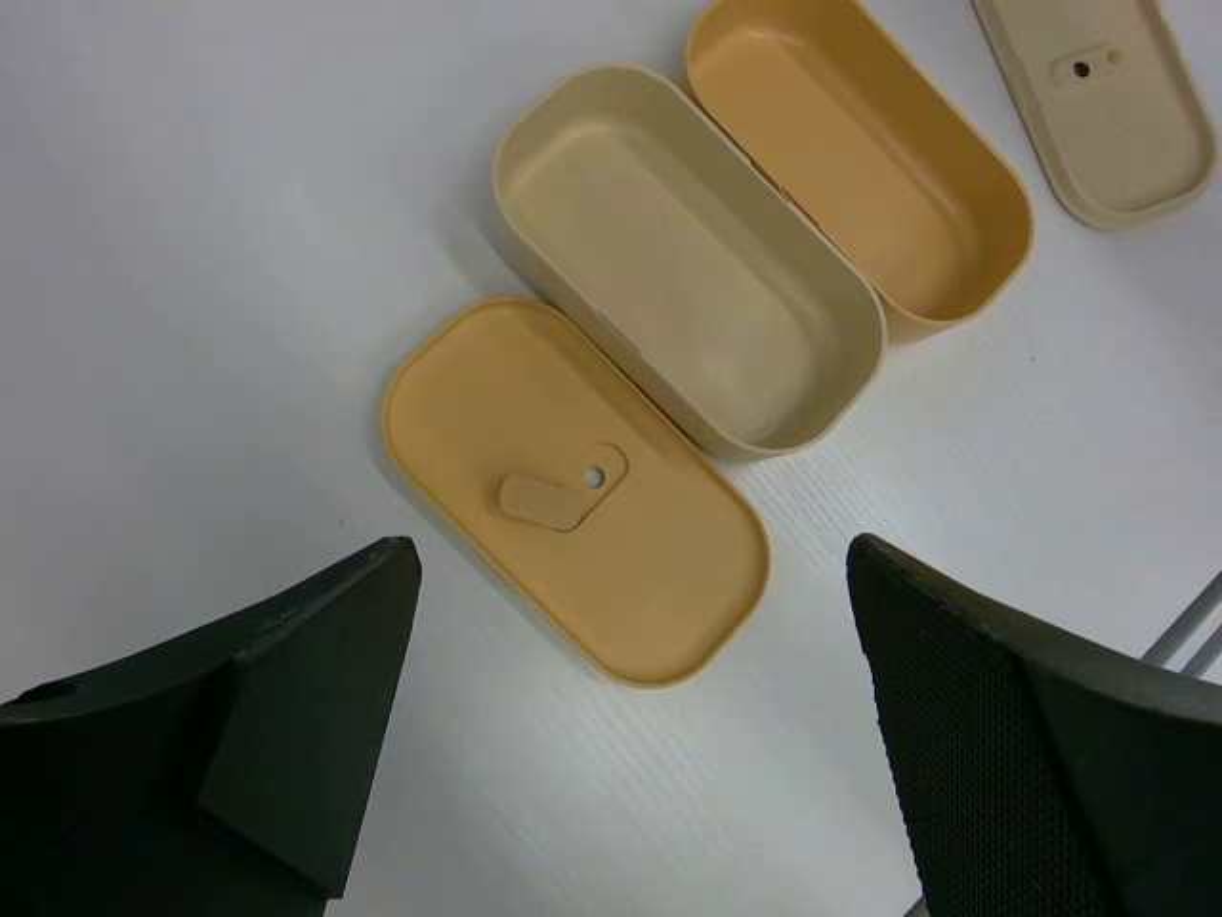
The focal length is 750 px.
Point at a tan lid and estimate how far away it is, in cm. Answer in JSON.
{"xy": [516, 425], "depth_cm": 33.1}
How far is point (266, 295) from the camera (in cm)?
32.1
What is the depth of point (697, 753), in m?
0.332
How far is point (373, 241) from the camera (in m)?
0.334
